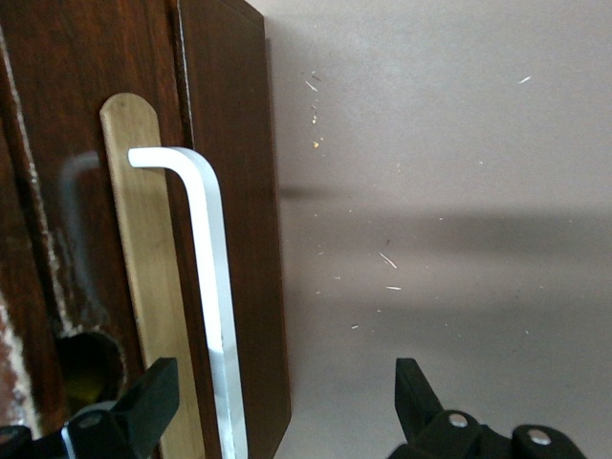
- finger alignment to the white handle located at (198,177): 30mm left, 85mm up
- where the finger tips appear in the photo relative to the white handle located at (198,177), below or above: below
